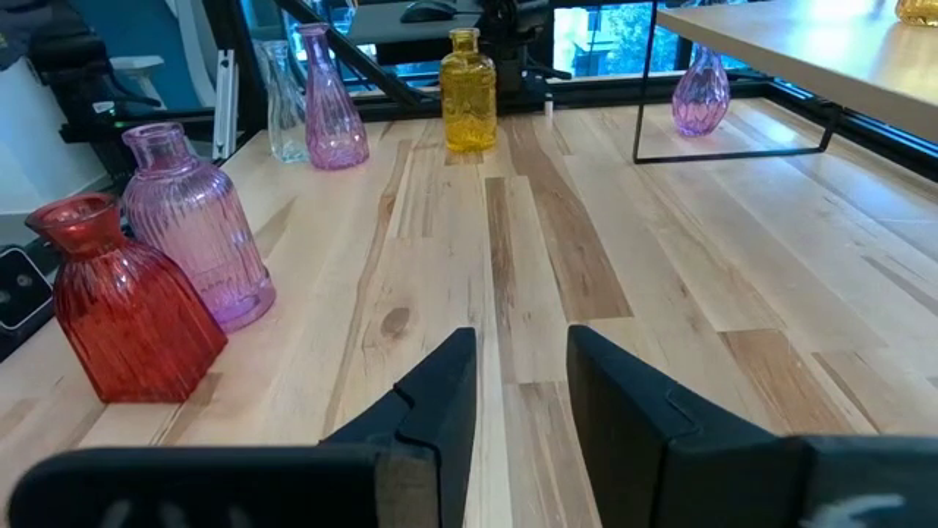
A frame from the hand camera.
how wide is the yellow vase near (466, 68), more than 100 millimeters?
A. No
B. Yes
A.
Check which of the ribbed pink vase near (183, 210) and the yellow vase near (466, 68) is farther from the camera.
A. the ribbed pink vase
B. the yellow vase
B.
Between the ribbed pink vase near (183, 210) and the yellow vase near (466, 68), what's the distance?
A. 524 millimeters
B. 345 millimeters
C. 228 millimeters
B.
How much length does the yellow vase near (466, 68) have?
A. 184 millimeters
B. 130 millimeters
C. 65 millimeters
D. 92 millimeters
B.
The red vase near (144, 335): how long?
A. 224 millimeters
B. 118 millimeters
B.
